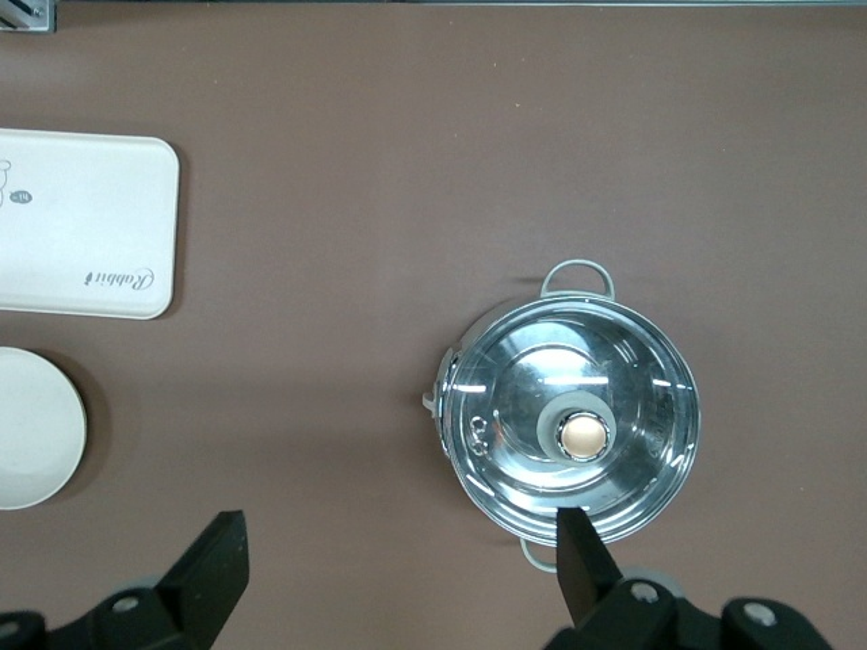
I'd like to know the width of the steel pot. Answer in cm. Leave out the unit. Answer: 24.1
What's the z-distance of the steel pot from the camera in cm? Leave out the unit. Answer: 46.5
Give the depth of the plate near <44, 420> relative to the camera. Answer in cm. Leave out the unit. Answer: 64.8
